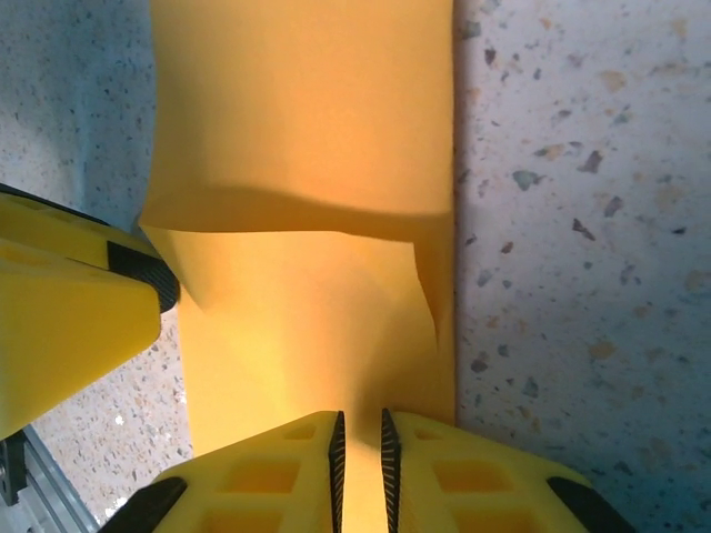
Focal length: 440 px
- Depth to the paper at (300, 111), please. Round it.
- The paper at (300, 111) sits about 0.10 metres away.
- What's the depth to the surface at (431, 235)? Round it.
- 0.08 metres, roughly.
- I want the one farther from the camera, the surface at (636, 500) or the surface at (40, 504).
- Looks like the surface at (40, 504).
- How far is the surface at (147, 257) from where the picture was taken? Round it.
- About 0.14 metres from the camera.
- Which is closer to where the photo was taken from, the surface at (454, 94) or the surface at (268, 158)?
- The surface at (454, 94) is closer.
- Estimate how far from the lens the surface at (271, 31) is. Round it.
- About 0.10 metres from the camera.
- Give an estimate of the distance between the paper at (300, 111) and the surface at (147, 257). Round it.
- The distance is about 0.07 metres.
